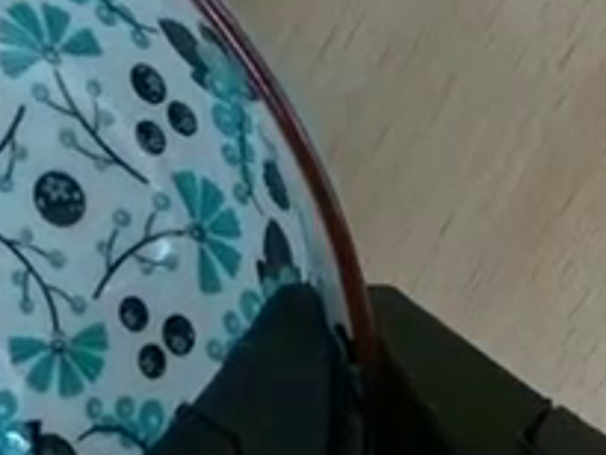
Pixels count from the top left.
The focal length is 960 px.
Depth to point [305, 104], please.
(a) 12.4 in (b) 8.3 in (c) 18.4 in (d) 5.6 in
b
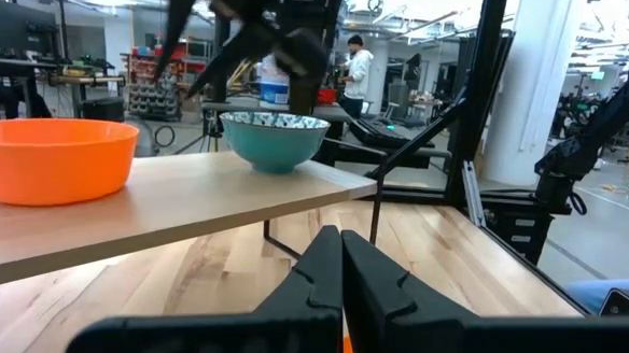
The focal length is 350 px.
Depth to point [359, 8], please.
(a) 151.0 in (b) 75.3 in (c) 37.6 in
a
